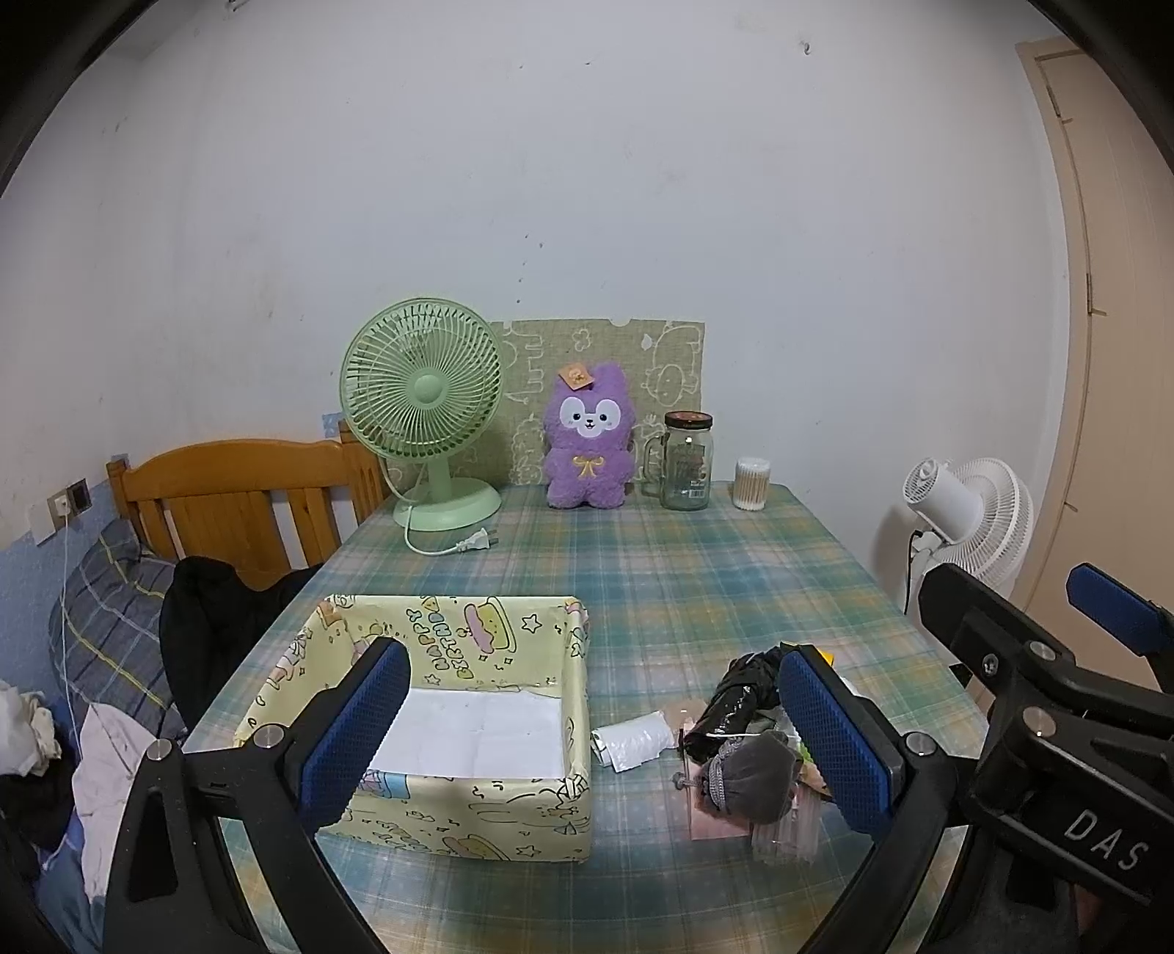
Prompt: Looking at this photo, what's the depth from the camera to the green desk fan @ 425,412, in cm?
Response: 51.7 cm

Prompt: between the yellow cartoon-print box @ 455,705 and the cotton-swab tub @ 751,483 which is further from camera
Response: The cotton-swab tub

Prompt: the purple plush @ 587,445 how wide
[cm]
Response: 13.7 cm

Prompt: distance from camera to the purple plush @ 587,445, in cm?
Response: 65.6 cm

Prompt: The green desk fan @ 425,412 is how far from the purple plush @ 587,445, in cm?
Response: 24.2 cm

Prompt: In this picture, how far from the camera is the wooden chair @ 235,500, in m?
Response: 0.750 m

